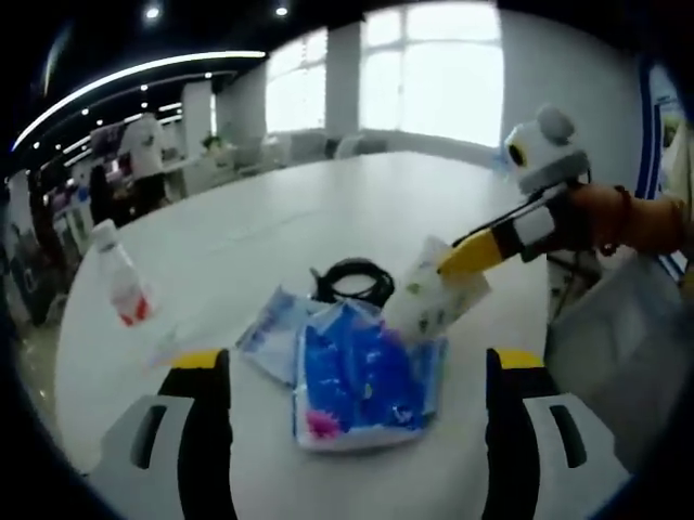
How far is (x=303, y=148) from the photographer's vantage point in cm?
232.2

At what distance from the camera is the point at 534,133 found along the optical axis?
13.8cm

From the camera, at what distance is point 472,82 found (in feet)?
5.159

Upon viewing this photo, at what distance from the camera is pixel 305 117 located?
3.133 meters

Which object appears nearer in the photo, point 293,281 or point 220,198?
point 293,281

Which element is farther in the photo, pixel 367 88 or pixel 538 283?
pixel 367 88

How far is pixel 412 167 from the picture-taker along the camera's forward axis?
3.937 ft

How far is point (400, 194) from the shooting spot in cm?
73.0

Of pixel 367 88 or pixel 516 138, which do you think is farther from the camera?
pixel 367 88

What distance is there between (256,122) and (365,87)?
2.799 meters

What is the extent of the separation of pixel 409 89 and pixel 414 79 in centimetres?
14.1

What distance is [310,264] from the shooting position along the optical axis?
1.242ft

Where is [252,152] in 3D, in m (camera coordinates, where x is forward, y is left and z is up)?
(2.488, 1.312, 1.290)

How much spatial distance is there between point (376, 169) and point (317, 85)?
2754mm

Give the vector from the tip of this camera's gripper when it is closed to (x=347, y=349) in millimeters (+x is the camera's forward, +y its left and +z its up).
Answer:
(58, 5, -30)

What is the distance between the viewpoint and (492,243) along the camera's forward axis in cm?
14.4

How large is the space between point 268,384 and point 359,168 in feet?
3.555

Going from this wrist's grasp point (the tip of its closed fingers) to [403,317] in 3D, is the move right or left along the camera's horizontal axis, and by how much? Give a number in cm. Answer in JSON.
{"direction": "right", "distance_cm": 4.1}

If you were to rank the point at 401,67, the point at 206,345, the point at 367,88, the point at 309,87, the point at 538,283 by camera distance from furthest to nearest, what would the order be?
1. the point at 309,87
2. the point at 367,88
3. the point at 401,67
4. the point at 538,283
5. the point at 206,345

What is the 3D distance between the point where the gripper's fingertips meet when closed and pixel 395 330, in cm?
6.9

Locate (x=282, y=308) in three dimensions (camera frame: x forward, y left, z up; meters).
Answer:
(0.263, 0.089, -0.065)

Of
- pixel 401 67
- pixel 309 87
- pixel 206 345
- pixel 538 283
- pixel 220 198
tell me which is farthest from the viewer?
pixel 309 87

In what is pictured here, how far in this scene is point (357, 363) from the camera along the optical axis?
17.5cm

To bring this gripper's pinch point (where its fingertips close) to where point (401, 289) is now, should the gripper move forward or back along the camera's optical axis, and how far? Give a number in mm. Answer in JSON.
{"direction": "forward", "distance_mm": 64}

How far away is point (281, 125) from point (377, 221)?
157.85 inches

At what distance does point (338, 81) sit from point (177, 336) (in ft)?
10.894

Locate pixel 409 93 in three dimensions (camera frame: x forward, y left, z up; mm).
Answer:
(2062, -594, 1794)
